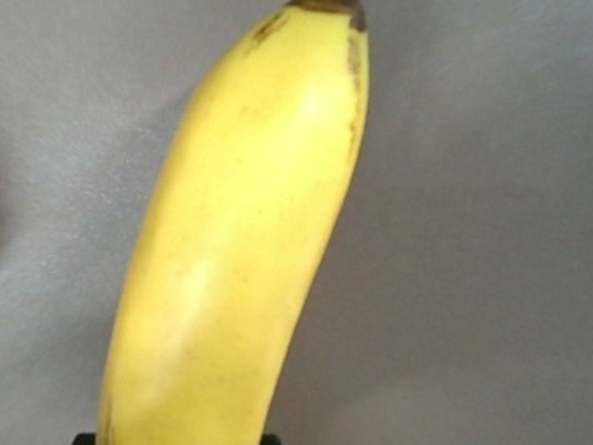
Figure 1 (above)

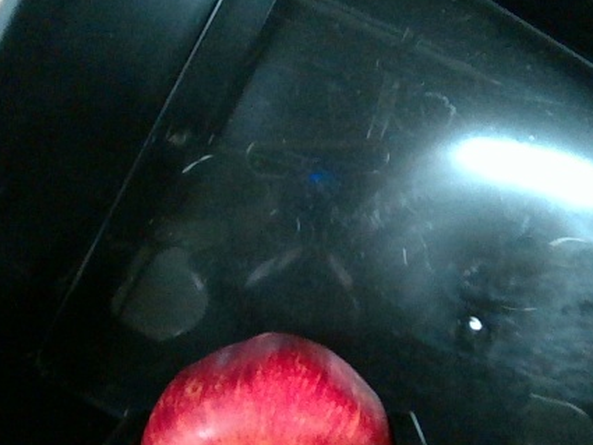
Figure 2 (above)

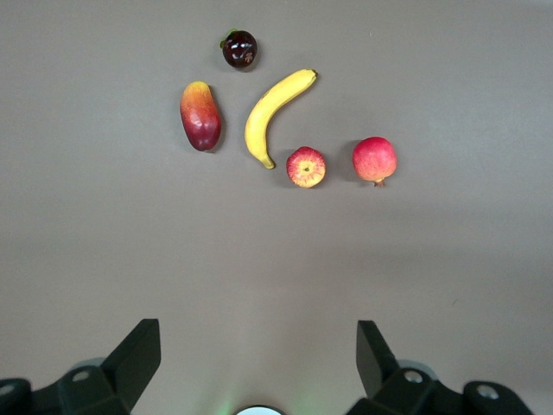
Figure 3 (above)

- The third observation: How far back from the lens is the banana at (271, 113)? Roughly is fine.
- 597 mm
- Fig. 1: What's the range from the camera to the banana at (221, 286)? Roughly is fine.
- 122 mm
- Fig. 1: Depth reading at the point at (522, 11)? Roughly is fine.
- 182 mm
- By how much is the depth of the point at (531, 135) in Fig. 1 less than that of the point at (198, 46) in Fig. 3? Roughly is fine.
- 426 mm
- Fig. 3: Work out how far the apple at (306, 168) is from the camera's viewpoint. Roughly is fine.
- 580 mm
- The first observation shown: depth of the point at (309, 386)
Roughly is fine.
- 196 mm
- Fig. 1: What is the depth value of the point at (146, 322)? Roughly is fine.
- 125 mm
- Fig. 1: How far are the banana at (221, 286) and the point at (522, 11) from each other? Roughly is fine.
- 115 mm
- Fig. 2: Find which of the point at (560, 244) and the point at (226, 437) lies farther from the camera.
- The point at (560, 244)
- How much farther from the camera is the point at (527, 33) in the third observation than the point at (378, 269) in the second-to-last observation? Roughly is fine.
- 374 mm
